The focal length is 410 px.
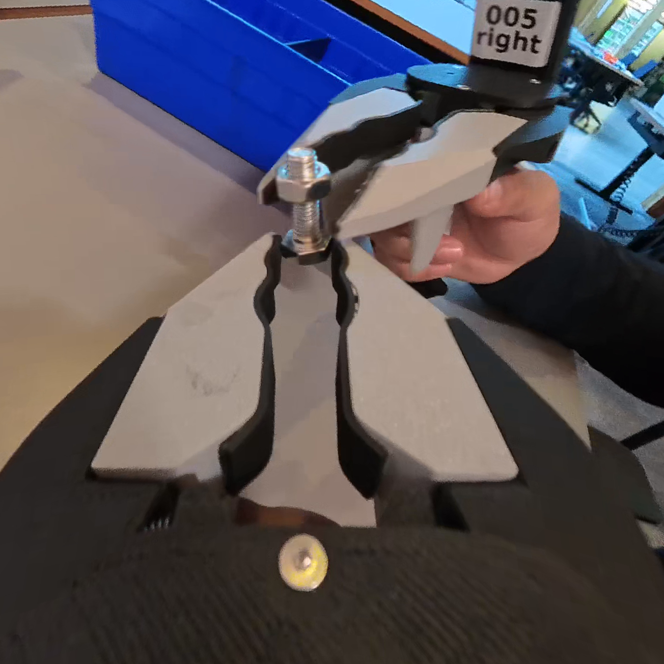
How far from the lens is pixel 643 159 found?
121.38 inches

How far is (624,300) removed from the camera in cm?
30.5

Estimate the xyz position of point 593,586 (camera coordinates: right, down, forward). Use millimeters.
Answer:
(32, 31, 58)

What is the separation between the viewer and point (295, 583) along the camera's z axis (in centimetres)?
5.7

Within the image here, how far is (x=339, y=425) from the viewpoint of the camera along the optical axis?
0.08 meters

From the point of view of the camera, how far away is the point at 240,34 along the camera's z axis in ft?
0.85

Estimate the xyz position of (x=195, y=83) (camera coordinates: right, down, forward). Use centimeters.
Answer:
(-11.1, -20.2, 30.0)

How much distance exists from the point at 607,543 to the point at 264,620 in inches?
1.82

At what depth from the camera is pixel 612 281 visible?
298 millimetres

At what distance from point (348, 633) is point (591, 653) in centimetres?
2.5

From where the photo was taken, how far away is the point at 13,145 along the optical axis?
237 millimetres

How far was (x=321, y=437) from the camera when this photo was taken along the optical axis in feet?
0.71

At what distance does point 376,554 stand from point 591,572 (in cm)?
2.8

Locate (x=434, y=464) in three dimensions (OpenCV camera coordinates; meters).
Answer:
(0.016, 0.020, 0.070)

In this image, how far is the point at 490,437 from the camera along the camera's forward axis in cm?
7.4

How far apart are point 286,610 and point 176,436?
0.105ft
